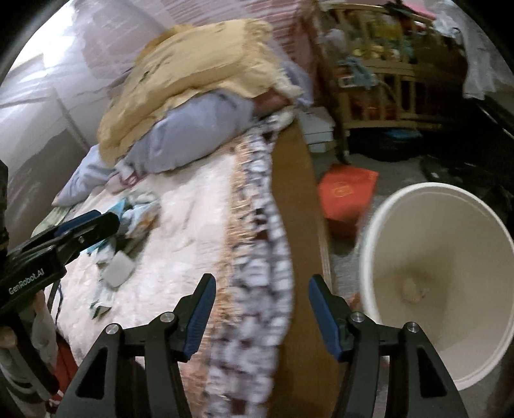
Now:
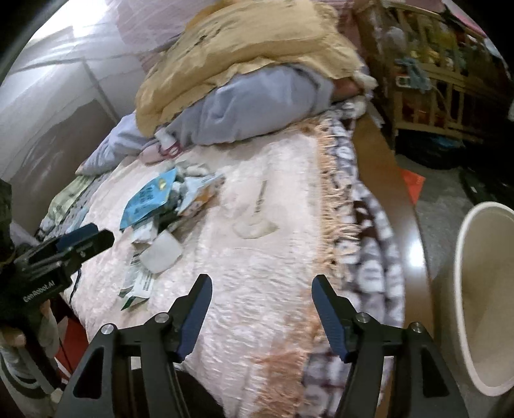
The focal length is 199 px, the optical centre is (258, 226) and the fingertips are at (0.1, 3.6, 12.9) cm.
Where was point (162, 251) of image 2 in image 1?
[118, 268]
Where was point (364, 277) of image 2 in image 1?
[249, 274]
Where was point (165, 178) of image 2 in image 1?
[117, 208]
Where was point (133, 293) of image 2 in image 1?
[100, 303]
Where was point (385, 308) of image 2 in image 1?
[271, 300]
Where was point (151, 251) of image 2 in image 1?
[110, 268]
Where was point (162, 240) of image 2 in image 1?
[118, 259]
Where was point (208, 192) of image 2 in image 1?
[148, 217]
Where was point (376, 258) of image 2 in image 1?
[262, 256]
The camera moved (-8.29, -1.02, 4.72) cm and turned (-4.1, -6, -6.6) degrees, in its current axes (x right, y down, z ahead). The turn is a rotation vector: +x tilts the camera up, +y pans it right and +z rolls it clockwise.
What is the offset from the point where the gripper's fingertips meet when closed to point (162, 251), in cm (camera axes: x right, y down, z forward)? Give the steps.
Same point in image 1: (118, 268)
Lens distortion: too large to triangulate
Depth by eye ≈ 25.4 cm
Right of the camera ≈ -13.5 cm
Down from the camera ≈ 3.5 cm
Offset = (right, down, depth) - fingertips = (-13.5, 3.5, 25.4) - (0.1, 3.6, 12.9) = (-13.6, -0.1, 12.5) cm
If I closed now, would that point be between the fingertips? no
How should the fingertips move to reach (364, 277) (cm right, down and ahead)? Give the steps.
Same point in image 1: (249, 274)
Lens distortion: too large to triangulate
Depth by eye ≈ 14.5 cm
Right of the camera ≈ 8.8 cm
Down from the camera ≈ 4.2 cm
Offset = (right, down, depth) - fingertips = (8.8, 4.2, 14.5) - (0.1, 3.6, 12.9) = (8.7, 0.6, 1.6) cm
If I closed now, would that point be between the fingertips? no
